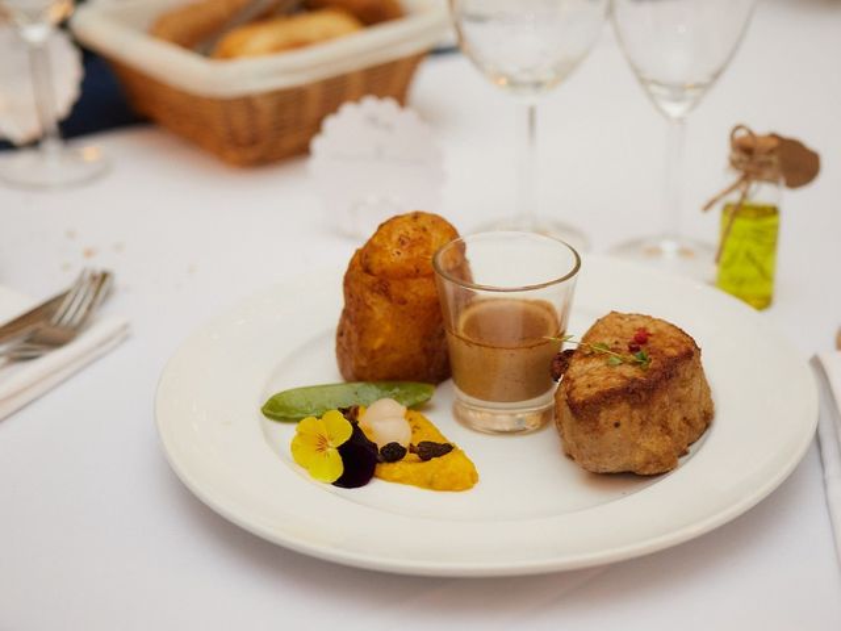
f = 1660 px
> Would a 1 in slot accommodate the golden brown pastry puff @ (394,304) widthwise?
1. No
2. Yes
1
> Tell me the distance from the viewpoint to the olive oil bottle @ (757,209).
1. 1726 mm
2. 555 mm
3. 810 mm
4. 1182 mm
3
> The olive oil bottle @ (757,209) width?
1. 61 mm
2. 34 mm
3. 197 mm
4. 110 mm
2
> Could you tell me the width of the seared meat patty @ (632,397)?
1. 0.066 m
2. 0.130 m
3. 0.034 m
1
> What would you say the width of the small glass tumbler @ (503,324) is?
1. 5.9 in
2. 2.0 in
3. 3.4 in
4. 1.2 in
2
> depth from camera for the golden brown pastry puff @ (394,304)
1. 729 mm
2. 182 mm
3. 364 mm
1
